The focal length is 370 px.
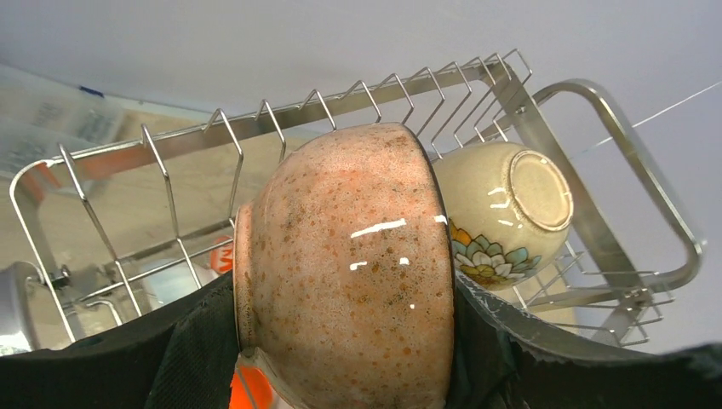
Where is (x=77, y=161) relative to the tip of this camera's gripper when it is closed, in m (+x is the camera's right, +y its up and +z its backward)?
(-0.123, 0.046, -0.015)

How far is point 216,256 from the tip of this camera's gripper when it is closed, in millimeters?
334

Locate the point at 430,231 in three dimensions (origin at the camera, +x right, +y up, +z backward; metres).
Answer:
(0.018, -0.007, -0.105)

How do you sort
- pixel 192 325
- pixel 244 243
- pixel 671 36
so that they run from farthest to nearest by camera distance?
1. pixel 671 36
2. pixel 244 243
3. pixel 192 325

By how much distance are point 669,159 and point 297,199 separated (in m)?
0.836

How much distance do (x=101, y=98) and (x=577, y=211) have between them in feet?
1.944

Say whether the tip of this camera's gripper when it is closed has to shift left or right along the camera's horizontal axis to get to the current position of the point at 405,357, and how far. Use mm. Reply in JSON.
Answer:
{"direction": "right", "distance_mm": 19}

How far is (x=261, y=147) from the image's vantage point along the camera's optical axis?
60.7 cm

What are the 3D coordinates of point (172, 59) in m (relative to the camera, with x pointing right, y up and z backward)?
(-0.260, 0.199, -0.485)

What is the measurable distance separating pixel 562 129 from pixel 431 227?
2.470ft

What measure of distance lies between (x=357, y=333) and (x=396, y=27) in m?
0.460

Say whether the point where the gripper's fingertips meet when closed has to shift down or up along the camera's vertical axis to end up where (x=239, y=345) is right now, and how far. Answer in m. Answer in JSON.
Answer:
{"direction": "down", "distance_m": 0.021}

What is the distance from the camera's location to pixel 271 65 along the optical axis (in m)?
0.512

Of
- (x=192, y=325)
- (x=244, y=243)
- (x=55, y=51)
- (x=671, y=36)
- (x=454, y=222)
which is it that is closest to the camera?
(x=192, y=325)

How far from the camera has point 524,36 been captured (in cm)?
50.3

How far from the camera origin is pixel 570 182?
0.330m

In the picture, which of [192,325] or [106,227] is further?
[106,227]

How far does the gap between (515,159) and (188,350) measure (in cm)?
22.0

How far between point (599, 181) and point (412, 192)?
85.5cm

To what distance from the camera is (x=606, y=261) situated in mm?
332

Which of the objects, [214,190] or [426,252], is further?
[214,190]

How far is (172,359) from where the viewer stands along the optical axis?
8.2cm

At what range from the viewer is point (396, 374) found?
103 millimetres

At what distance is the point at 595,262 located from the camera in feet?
1.118

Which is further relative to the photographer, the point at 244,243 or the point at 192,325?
the point at 244,243

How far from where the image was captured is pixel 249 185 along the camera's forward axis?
22.69 inches

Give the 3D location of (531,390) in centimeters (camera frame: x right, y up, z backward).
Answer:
(3.0, -3.3, -6.6)
